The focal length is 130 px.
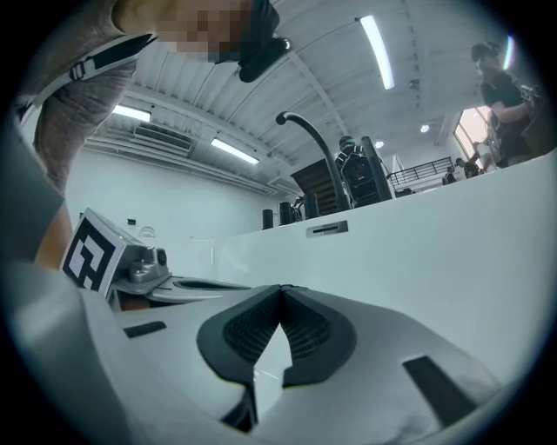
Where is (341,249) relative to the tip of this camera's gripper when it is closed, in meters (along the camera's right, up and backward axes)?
(0.144, -0.014, -0.163)

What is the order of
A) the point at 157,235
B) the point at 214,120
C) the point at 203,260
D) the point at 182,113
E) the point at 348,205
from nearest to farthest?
the point at 348,205 → the point at 203,260 → the point at 182,113 → the point at 214,120 → the point at 157,235

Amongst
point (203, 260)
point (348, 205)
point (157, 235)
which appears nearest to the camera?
point (348, 205)

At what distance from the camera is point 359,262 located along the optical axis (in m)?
0.238

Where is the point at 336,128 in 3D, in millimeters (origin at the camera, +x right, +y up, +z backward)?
(1240, 1996, -2390)

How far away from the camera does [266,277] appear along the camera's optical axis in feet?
1.355

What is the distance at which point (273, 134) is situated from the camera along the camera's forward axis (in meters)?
2.544

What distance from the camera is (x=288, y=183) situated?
4.526 meters

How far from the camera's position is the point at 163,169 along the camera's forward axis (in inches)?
95.49

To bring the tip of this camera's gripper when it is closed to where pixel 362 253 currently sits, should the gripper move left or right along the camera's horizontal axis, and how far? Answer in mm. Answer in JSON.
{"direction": "right", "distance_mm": 176}

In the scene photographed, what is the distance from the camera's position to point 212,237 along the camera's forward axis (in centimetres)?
314.9

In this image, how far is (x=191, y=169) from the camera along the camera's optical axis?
2.836 m

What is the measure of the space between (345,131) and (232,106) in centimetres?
226.7

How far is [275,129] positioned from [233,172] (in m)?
1.958

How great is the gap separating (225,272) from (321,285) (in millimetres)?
507

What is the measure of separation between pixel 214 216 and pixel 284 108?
2.971 m

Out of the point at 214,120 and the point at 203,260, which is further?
the point at 214,120

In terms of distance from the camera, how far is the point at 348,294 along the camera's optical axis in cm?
23.8

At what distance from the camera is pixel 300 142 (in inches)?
111.23

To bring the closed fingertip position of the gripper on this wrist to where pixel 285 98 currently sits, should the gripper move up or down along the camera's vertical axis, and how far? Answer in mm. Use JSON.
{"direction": "up", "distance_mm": 2095}

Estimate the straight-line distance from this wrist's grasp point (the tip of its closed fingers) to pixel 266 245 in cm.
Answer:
33.9

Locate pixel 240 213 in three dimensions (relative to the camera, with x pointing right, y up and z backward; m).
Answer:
(-1.181, 0.185, -3.887)

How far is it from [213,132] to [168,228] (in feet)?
7.573

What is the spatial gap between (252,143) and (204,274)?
8.876 ft

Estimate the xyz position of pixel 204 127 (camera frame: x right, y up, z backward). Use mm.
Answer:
(-1500, 1838, -2079)

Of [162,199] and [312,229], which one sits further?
[162,199]
